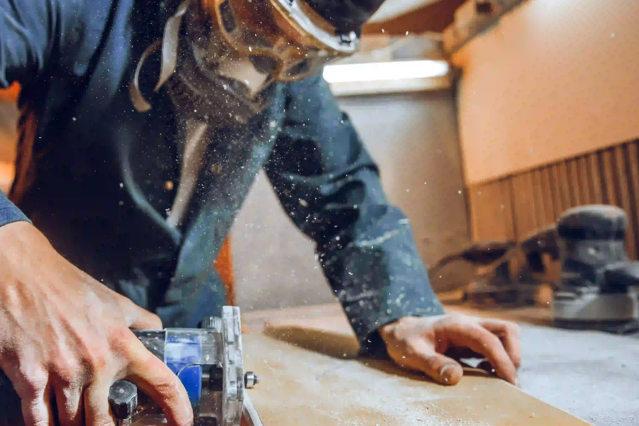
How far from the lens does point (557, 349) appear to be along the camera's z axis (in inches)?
32.3

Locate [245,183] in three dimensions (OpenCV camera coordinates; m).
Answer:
(-0.10, -0.04, 0.56)

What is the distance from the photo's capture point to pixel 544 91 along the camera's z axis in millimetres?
796

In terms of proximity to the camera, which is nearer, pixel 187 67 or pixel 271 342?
pixel 187 67

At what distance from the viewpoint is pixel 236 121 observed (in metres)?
0.48

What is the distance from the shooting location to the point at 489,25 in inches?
23.1

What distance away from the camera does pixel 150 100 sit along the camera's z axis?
16.6 inches

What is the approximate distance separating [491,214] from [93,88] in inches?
44.7

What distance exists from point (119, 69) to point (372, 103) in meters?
0.73

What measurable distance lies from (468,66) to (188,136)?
0.46 m

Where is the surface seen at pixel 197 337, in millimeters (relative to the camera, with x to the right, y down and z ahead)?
(-116, 117, 401)

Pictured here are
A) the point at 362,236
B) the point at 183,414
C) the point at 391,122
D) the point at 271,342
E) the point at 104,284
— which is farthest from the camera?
the point at 391,122

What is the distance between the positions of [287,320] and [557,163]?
84 centimetres

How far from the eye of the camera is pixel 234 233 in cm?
65

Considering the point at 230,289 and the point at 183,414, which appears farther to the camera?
the point at 230,289

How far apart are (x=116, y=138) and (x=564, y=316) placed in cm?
105

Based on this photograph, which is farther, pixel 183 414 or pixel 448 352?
pixel 448 352

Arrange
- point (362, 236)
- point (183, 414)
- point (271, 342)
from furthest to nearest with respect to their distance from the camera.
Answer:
point (362, 236), point (271, 342), point (183, 414)

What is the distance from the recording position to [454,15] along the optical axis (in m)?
0.57

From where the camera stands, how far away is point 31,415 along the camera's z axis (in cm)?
31

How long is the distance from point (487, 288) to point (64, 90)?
126cm

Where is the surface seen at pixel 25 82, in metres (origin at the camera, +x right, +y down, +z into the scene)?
(-0.32, -0.14, 0.44)

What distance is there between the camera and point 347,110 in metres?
1.09
